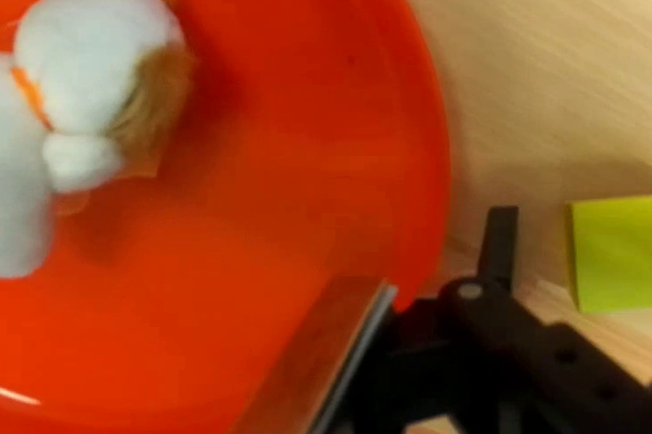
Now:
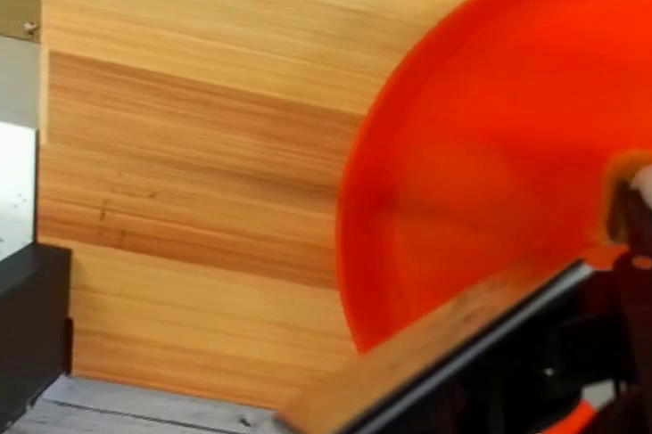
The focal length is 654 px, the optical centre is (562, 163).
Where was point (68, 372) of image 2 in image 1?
out of view
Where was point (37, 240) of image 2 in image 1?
out of view
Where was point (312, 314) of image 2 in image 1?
out of view
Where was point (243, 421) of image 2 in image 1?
out of view
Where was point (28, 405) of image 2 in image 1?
out of view
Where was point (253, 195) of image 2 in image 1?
out of view
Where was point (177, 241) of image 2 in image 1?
out of view
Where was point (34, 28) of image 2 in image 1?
out of view
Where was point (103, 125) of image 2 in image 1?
out of view
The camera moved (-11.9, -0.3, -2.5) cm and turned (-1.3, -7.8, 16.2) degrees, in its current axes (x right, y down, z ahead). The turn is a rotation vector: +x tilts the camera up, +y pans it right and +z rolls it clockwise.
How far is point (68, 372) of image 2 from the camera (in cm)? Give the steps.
Same point in image 1: out of view, so can't triangulate
Estimated depth ≈ 22.2 cm
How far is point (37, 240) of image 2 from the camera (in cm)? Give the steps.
Same point in image 1: out of view, so can't triangulate
Estimated depth ≈ 20.9 cm
